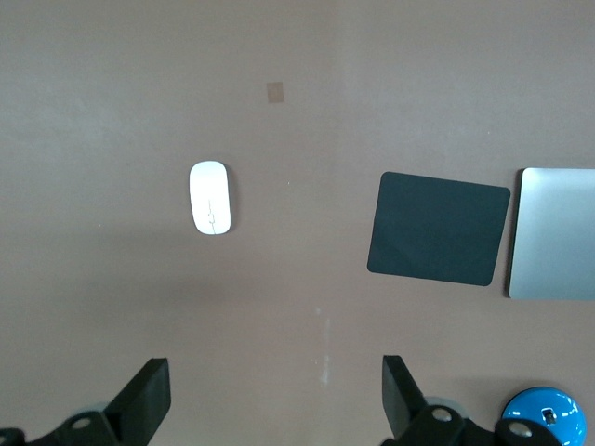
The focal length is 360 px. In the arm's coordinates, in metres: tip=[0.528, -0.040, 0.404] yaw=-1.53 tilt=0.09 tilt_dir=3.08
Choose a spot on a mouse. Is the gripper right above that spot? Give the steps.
Mouse: pixel (209, 188)
Spot straight below the gripper: (296, 221)
Error right in the picture: about -0.132 m
Error up in the picture: about 0.055 m
Picture right, in the arm's axes = (cos(yaw), sin(yaw)) = (cos(-1.53), sin(-1.53)) = (0.041, -0.999)
Picture up, in the arm's axes = (-sin(yaw), cos(yaw)) = (0.999, 0.041)
Move = error right * picture right + error up * picture up = -0.132 * (0.041, -0.999) + 0.055 * (0.999, 0.041) = (0.050, 0.134) m
Goal = tip + move = (0.528, -0.040) + (0.050, 0.134) = (0.578, 0.094) m
Length of the move = sqrt(0.050^2 + 0.134^2) = 0.143 m
Lined up (within 0.02 m)? 0.143 >= 0.02, so no
